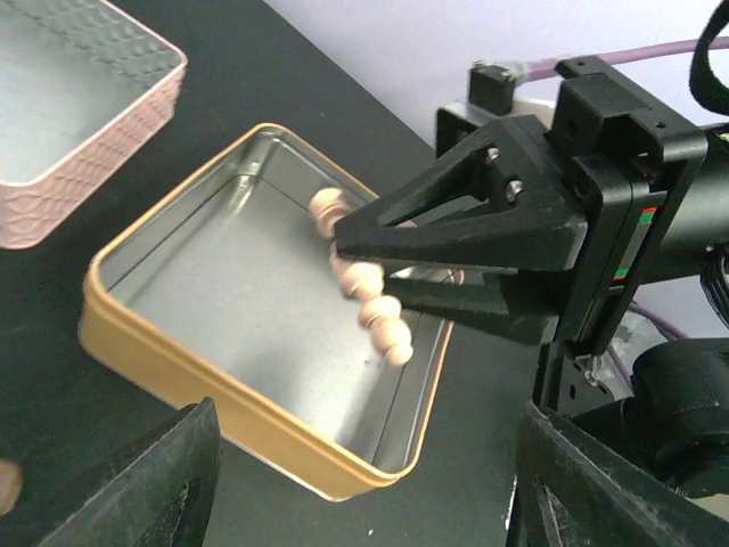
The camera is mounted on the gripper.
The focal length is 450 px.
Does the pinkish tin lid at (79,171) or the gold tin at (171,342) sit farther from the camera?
pinkish tin lid
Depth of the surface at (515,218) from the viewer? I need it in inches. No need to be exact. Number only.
5
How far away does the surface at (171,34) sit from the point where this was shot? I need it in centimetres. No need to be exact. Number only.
40
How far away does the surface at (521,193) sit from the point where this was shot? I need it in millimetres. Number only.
143
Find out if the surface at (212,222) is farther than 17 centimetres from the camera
yes
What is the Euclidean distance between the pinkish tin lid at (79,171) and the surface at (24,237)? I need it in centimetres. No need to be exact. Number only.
4
